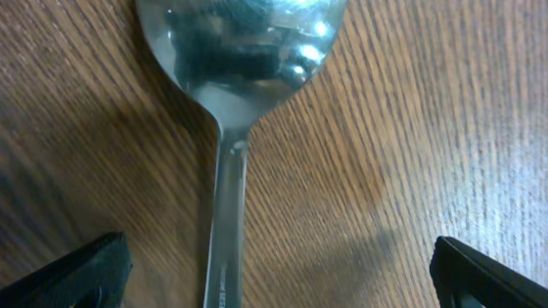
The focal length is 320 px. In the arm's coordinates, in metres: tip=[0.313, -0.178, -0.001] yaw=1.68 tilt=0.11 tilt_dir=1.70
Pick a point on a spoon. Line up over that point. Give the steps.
Spoon: at (240, 16)
Going straight down, the gripper lands at: (274, 229)
Error right in the picture ≈ -0.008 m
Error up in the picture ≈ 0.066 m
Picture right, in the arm's axes = (cos(yaw), sin(yaw)) = (cos(1.68), sin(1.68)) = (-0.109, 0.994)
Picture up, in the arm's axes = (-sin(yaw), cos(yaw)) = (-0.994, -0.109)
Move = error right × picture right + error up × picture up = -0.008 × (-0.109, 0.994) + 0.066 × (-0.994, -0.109) = (-0.065, -0.015) m
Goal = tip + move = (0.313, -0.178) + (-0.065, -0.015) = (0.248, -0.193) m
Distance to move = √((-0.065)² + (-0.015)²) = 0.067 m
Already lined up (within 0.02 m)? 0.067 ≥ 0.02, so no
